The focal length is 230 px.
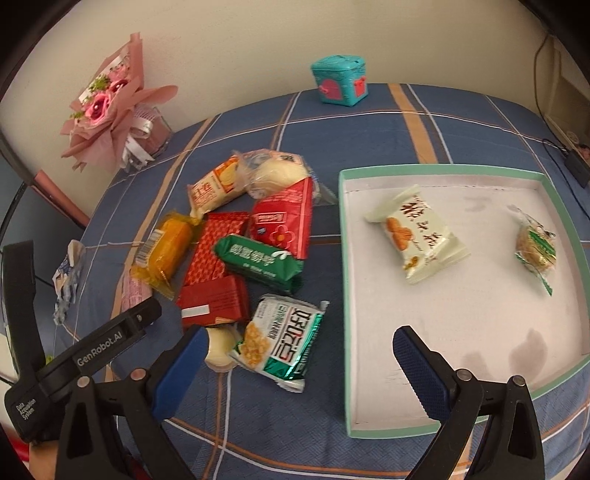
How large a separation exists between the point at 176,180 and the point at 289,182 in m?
0.27

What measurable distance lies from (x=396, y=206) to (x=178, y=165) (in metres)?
0.40

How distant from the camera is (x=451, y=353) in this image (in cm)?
13.9

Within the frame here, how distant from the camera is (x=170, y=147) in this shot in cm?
45.2

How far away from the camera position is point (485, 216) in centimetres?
17.5

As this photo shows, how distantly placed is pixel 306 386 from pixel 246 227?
0.18 metres

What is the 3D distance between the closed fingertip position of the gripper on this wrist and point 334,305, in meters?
0.06

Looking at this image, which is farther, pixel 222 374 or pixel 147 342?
pixel 147 342

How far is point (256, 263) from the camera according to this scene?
0.18 metres

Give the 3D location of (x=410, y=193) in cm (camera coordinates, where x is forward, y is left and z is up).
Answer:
(19.6, -11.0, 6.5)

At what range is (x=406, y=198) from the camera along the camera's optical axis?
0.633 ft

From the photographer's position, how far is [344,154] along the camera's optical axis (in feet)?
0.85

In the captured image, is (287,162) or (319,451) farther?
(287,162)

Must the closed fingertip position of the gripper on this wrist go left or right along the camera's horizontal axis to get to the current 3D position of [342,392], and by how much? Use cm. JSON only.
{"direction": "right", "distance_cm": 3.2}

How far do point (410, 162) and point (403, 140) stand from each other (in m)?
0.04

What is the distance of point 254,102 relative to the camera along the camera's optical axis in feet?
1.40

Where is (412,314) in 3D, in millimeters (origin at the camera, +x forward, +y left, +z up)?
(163, -91, -43)

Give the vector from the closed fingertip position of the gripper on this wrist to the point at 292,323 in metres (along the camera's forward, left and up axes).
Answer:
(0.035, 0.006, -0.011)

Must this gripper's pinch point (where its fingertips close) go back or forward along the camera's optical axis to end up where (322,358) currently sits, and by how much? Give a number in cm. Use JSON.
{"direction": "forward", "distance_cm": 4.0}

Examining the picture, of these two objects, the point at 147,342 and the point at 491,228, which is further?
the point at 147,342

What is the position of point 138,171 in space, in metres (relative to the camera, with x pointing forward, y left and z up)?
(0.460, 0.428, 0.236)

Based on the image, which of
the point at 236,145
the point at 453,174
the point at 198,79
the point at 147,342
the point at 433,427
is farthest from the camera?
the point at 198,79

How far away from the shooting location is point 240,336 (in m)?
0.20

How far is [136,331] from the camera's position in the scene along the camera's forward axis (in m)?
0.11

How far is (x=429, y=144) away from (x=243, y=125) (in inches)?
12.92

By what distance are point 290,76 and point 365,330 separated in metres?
0.53

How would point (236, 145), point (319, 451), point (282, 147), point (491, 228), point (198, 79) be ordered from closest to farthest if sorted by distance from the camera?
point (319, 451), point (491, 228), point (282, 147), point (236, 145), point (198, 79)
